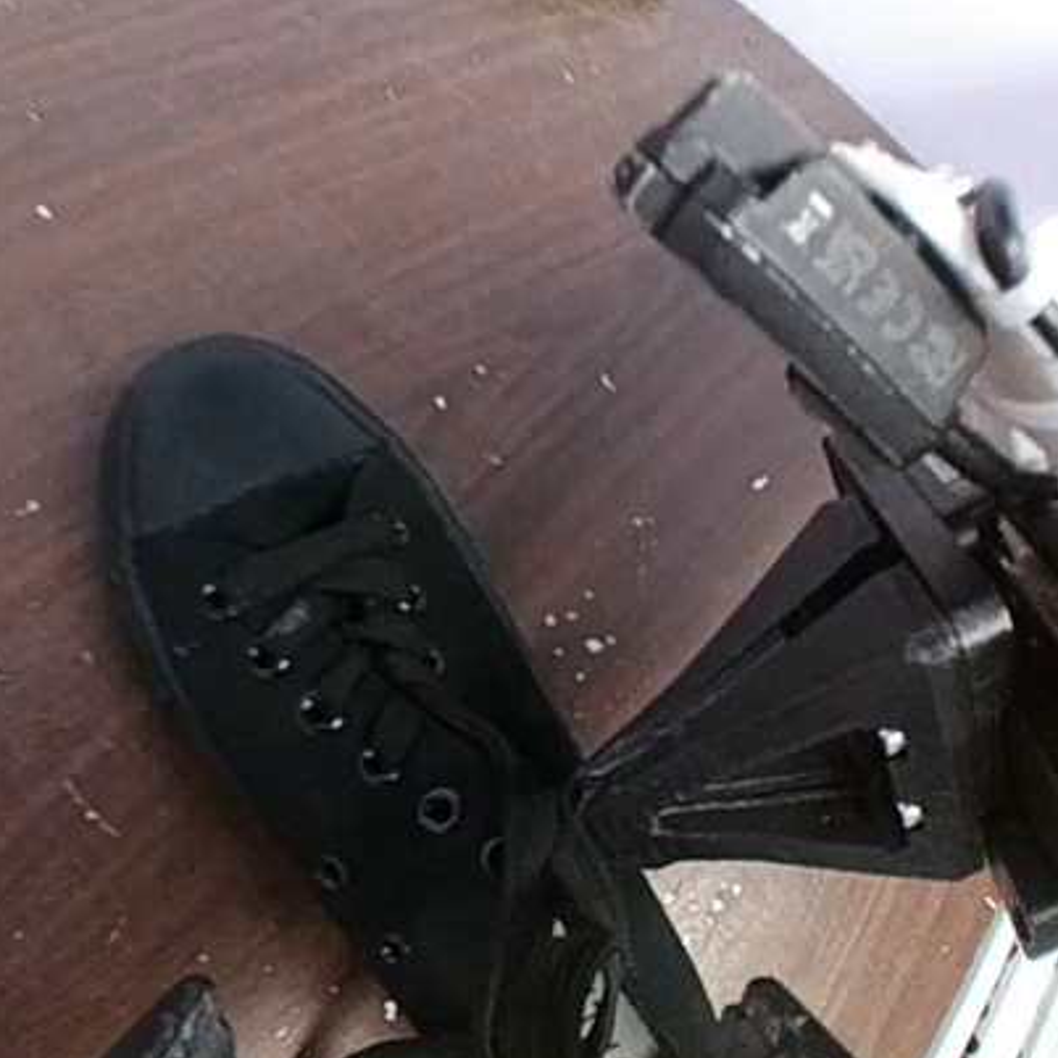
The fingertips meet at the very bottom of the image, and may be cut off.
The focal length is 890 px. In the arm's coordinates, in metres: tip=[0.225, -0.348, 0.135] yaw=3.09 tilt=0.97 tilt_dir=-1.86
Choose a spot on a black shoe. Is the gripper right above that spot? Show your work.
Black shoe: pixel (309, 609)
Where the gripper would land: (311, 1015)
Error right in the image ≈ -0.014 m
Error up in the image ≈ 0.083 m
Image right, in the arm's axes = (cos(yaw), sin(yaw)) = (cos(3.09), sin(3.09)) = (-0.999, 0.052)
Image up, in the arm's axes = (-sin(yaw), cos(yaw)) = (-0.052, -0.999)
Move = error right × image right + error up × image up = -0.014 × (-0.999, 0.052) + 0.083 × (-0.052, -0.999) = (0.010, -0.084) m
Target = tip + move = (0.225, -0.348) + (0.010, -0.084) = (0.235, -0.432) m
Distance to move = √(0.010² + (-0.084)²) = 0.085 m
Lined up (within 0.02 m)? 0.085 ≥ 0.02, so no
